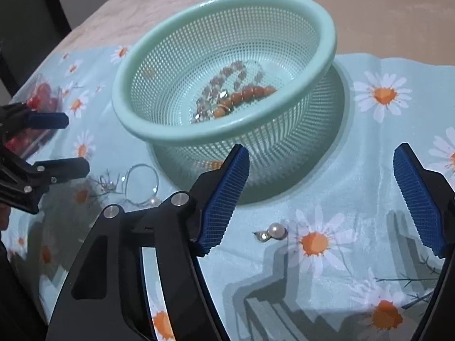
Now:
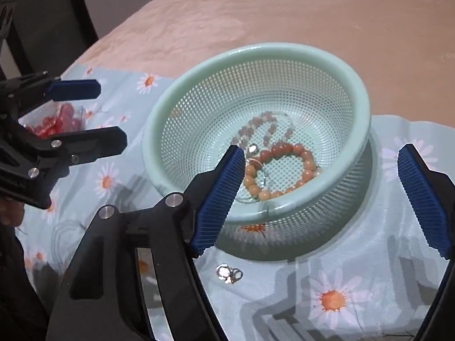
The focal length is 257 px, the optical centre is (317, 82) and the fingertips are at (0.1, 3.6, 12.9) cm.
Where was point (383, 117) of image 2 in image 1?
[353, 55]
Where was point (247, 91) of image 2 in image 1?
[217, 45]
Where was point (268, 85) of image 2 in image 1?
[237, 37]
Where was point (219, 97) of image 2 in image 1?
[190, 52]
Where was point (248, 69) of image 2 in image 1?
[217, 20]
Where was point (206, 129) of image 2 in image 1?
[177, 83]
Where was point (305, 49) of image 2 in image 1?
out of view
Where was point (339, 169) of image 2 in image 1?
[302, 81]
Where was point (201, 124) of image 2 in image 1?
[173, 80]
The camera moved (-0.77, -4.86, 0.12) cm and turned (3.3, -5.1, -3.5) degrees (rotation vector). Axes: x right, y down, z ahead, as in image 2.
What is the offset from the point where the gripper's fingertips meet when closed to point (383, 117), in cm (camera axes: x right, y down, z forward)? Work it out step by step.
Same point in image 1: (353, 55)
Lens distortion: small
Without the rotation = (353, 55) rotated by (-3.3, 5.1, 3.5) degrees = (378, 73)
Parallax in y = 73 − 117 = -44 px
Pixels from centre = 73 − 82 = -9 px
Depth = (focal length × move down − pixels from centre × move ahead) ÷ parallax = (257 × (-4.86) − (-9) × 0.12) ÷ (-44) = (-1249.02 − (-1.08)) ÷ (-44) = -1247.94 ÷ (-44) = 28.4 cm
Right of the camera ≈ 7.5 cm
Down from the camera ≈ 3.9 cm
From the fingertips = (right, down, depth) − fingertips = (7.5, 3.9, 28.4) − (0.1, 3.6, 12.9) = (7.4, 0.3, 15.5) cm
Between the fingers? no
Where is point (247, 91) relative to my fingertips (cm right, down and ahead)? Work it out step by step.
Same point in image 1: (217, 45)
Lens distortion: too large to triangulate
Estimated depth ≈ 30.8 cm
Right of the camera ≈ -8.6 cm
Down from the camera ≈ 1.1 cm
From the fingertips = (right, down, depth) − fingertips = (-8.6, 1.1, 30.8) − (0.1, 3.6, 12.9) = (-8.7, -2.5, 17.9) cm
Between the fingers? no
